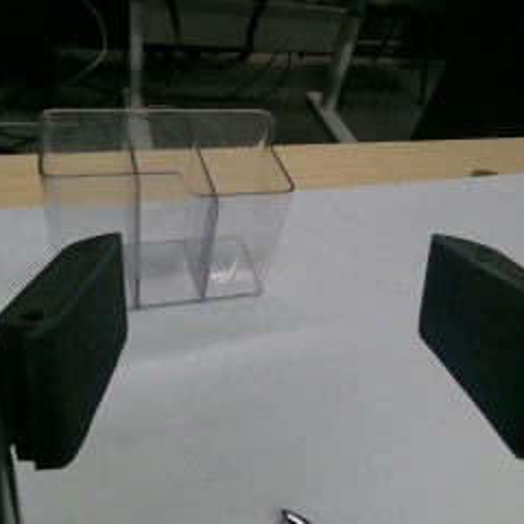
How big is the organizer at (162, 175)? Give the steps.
Actual size: about 12.4 cm
Opposite edges: (46, 208), (287, 208)
Size in the image = 287 - 46 = 241 px
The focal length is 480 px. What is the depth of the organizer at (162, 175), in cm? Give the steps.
Depth = focal length * actual size / size in the image = 480 * 12.4 / 241 = 24.7 cm
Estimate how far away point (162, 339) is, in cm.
27.7
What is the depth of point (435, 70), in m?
2.170
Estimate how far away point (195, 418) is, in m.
0.247
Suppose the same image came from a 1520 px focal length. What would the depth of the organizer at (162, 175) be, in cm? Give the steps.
Depth = focal length * actual size / size in the image = 1520 * 12.4 / 241 = 78.2 cm
